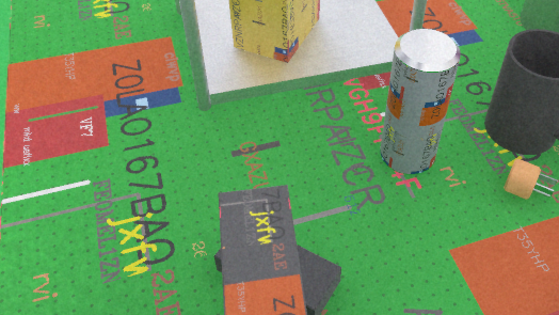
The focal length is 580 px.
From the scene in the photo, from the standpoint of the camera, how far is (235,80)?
60.6 cm

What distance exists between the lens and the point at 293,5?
583mm

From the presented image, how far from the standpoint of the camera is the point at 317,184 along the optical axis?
1.752ft

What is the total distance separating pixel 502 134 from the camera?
1.783 ft

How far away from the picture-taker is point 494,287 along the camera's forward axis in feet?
1.507

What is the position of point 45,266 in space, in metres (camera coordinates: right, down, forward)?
(-0.183, 0.085, 0.492)

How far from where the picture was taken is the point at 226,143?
57.0cm

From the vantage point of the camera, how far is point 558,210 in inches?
19.82

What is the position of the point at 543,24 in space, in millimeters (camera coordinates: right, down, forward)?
(309, -156, 646)

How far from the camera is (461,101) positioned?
597 mm
